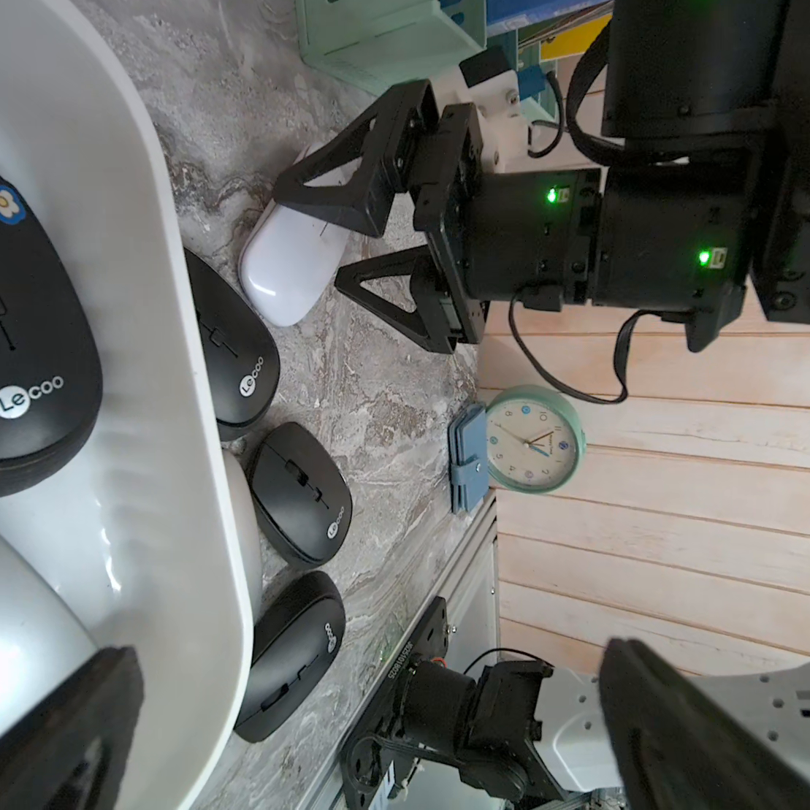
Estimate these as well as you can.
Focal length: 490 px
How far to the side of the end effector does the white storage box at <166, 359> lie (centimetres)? Probably 6.6 centimetres left.
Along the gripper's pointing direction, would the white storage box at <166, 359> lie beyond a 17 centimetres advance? No.
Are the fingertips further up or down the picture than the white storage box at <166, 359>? In the picture, the fingertips appear further down.
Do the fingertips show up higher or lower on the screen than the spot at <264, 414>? In the photo, the fingertips appear lower than the spot at <264, 414>.
